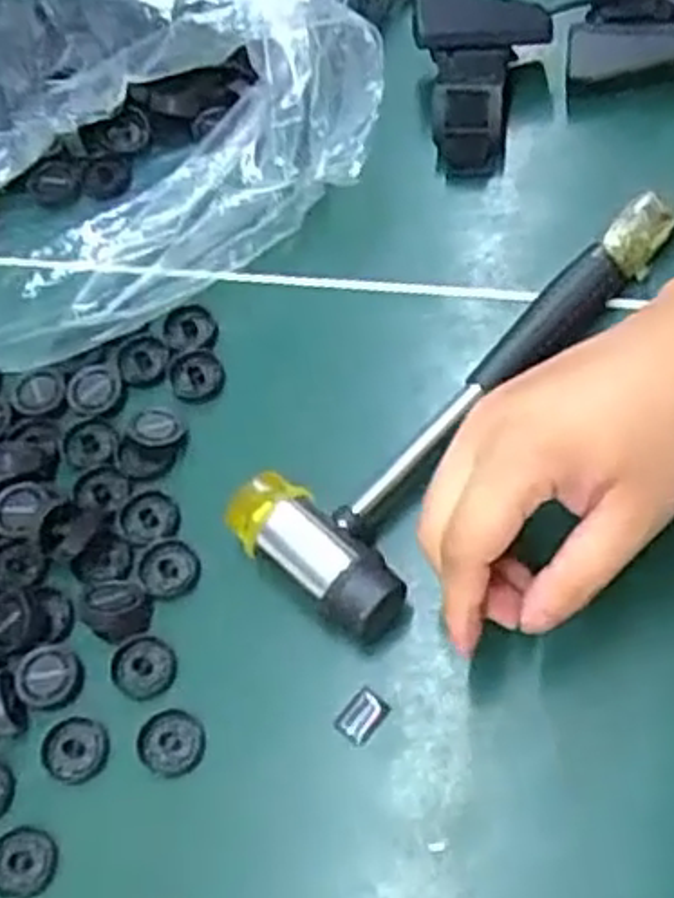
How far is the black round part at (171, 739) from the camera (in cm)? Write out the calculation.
Edge pixels: (171, 708), (171, 778)
Real size ≈ 2.8 cm
Size in the image = 778 - 708 = 70 px
Focal length ≈ 1060 px
Distance from the camera = focal length · real size / size in the image = 1060 · 2.8 / 70 = 42.4 cm
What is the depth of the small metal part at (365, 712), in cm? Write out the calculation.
Edge pixels: (378, 695), (344, 738)
Real size ≈ 2.2 cm
Size in the image = √((378 - 344)² + (738 - 695)²) = 55 px
Distance from the camera = focal length · real size / size in the image = 1060 · 2.2 / 55 = 42.4 cm
